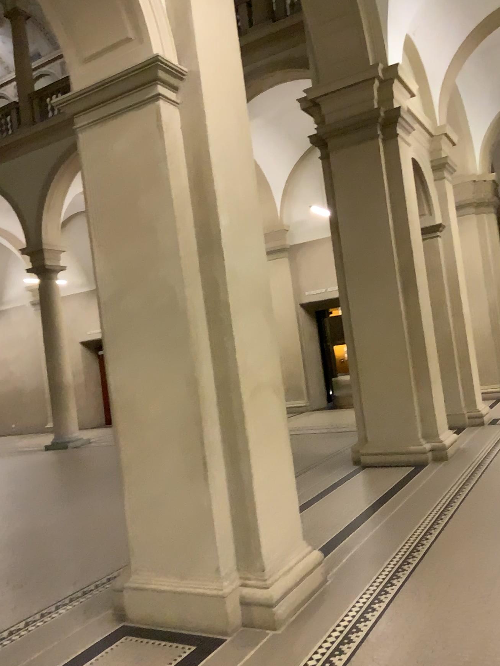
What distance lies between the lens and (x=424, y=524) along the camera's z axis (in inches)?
183

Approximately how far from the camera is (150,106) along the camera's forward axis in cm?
359

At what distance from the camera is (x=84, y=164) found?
3.85m

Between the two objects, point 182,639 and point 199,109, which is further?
point 199,109

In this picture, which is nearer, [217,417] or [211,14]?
[217,417]

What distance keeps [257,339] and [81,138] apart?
5.51 feet

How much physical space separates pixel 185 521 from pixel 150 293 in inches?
52.2

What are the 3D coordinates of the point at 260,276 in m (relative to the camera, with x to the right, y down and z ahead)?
(0.07, -0.35, 3.86)

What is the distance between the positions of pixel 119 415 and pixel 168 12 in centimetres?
242

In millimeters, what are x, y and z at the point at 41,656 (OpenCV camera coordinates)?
(-1115, 1733, 3291)

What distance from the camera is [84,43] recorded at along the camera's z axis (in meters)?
3.72

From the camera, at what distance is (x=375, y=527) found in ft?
15.5

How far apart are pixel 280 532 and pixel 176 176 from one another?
219 cm

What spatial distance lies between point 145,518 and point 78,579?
3.88ft

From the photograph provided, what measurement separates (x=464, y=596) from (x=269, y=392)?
1568 mm

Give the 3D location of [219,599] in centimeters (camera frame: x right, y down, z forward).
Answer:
(-17, 147, 339)

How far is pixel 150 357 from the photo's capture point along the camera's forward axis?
3584 millimetres

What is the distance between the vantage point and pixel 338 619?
10.7 feet

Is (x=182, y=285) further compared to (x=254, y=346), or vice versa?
(x=254, y=346)

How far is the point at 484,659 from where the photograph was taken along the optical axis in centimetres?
271

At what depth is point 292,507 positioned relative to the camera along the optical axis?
12.6ft
